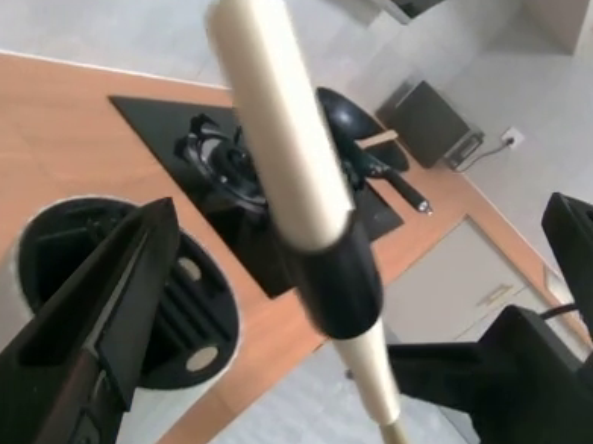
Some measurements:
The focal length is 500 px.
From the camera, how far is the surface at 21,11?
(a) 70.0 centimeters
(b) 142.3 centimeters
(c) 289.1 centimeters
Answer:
a
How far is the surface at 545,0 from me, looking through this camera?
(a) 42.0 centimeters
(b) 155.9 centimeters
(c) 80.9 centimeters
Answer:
b
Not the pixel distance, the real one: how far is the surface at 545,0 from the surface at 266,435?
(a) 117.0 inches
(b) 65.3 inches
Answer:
b
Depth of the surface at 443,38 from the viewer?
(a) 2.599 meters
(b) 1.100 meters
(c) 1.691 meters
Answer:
c
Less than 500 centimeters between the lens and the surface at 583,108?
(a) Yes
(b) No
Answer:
a
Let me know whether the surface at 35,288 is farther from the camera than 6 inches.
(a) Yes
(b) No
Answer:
a
